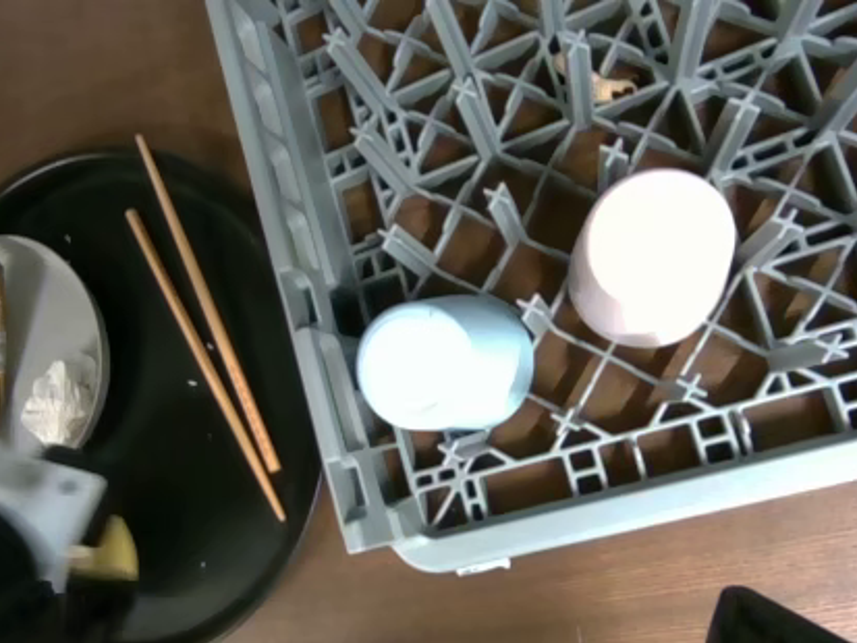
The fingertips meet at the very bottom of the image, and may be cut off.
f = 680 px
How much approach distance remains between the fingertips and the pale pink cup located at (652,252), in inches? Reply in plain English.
To be level with the pale pink cup located at (652,252), the gripper must still advance 7.7 inches.

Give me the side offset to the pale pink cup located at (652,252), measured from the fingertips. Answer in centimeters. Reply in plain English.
Measured left/right from the fingertips, the pale pink cup located at (652,252) sits 10.8 centimeters right.

